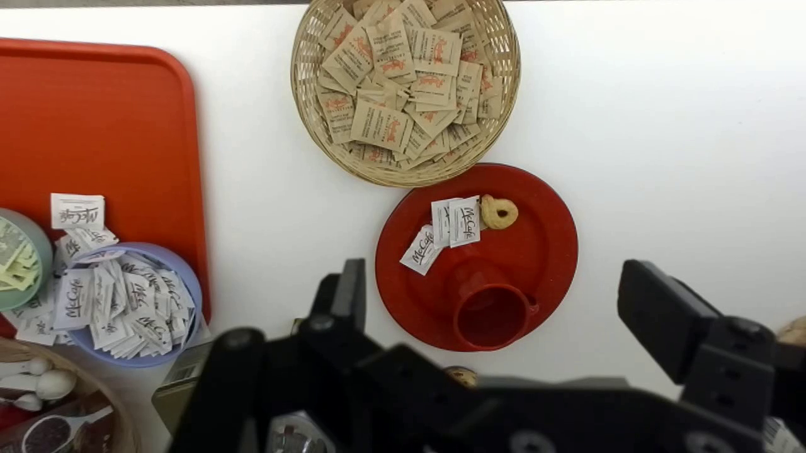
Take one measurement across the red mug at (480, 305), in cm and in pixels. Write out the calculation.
Real size ≈ 12.0 cm
Opposite edges: (447, 274), (516, 339)
Size in pixels = √((516 − 447)² + (339 − 274)²) = 95 px
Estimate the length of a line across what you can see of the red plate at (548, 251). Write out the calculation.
Real size ≈ 27.2 cm
Opposite edges: (381, 296), (573, 221)
Size in pixels = √((573 − 381)² + (296 − 221)²) = 206 px
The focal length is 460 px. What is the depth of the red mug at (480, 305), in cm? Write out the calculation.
Depth = focal length × real size / size in pixels = 460 × 12.0 / 95 = 58.1 cm
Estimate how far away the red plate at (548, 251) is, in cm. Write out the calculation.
Depth = focal length × real size / size in pixels = 460 × 27.2 / 206 = 60.7 cm
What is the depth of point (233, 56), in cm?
51.4
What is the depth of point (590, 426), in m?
0.086
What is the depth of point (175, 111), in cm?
52.5
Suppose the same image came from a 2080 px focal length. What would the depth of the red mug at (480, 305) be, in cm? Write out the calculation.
Depth = focal length × real size / size in pixels = 2080 × 12.0 / 95 = 262.7 cm
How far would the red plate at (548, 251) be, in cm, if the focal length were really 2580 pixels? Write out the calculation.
Depth = focal length × real size / size in pixels = 2580 × 27.2 / 206 = 340.7 cm
